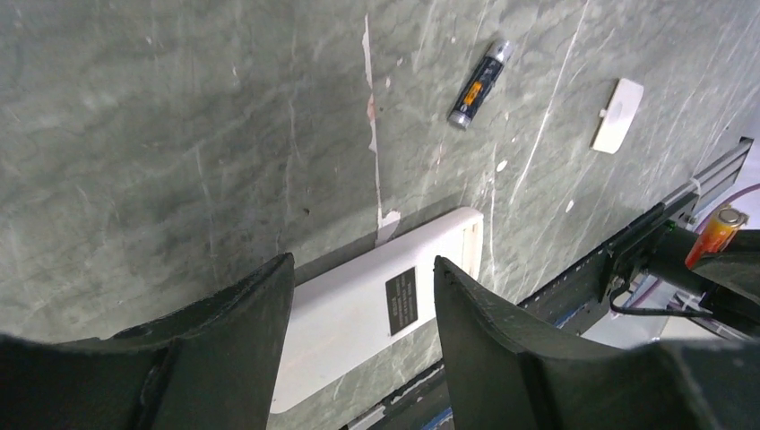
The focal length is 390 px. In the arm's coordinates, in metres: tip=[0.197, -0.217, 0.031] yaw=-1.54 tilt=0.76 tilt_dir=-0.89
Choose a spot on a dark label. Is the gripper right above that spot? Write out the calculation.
Dark label: at (402, 284)
Going straight down, the gripper lands at: (331, 238)
Gap right in the image: about 0.026 m
Gap up in the image: about -0.025 m
Image right, in the arm's axes = (cos(yaw), sin(yaw)) = (cos(-1.54), sin(-1.54)) = (0.031, -1.000)
Image up, in the arm's axes = (-sin(yaw), cos(yaw)) = (1.000, 0.031)
Move = gap right * image right + gap up * image up = 0.026 * (0.031, -1.000) + (-0.025) * (1.000, 0.031) = (-0.024, -0.027) m
Target = tip + move = (0.197, -0.217) + (-0.024, -0.027) = (0.173, -0.244) m
Length of the move = sqrt((-0.024)^2 + (-0.027)^2) = 0.036 m
Lined up (within 0.02 m)? 0.036 >= 0.02, so no
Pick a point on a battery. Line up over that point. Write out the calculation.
Battery: at (499, 51)
Going straight down, the gripper lands at: (331, 238)
Gap right in the image: about 0.080 m
Gap up in the image: about 0.073 m
Image right, in the arm's axes = (cos(yaw), sin(yaw)) = (cos(-1.54), sin(-1.54)) = (0.031, -1.000)
Image up, in the arm's axes = (-sin(yaw), cos(yaw)) = (1.000, 0.031)
Move = gap right * image right + gap up * image up = 0.080 * (0.031, -1.000) + 0.073 * (1.000, 0.031) = (0.075, -0.078) m
Target = tip + move = (0.197, -0.217) + (0.075, -0.078) = (0.272, -0.295) m
Length of the move = sqrt(0.075^2 + (-0.078)^2) = 0.108 m
Already lined up (within 0.02 m)? 0.108 >= 0.02, so no
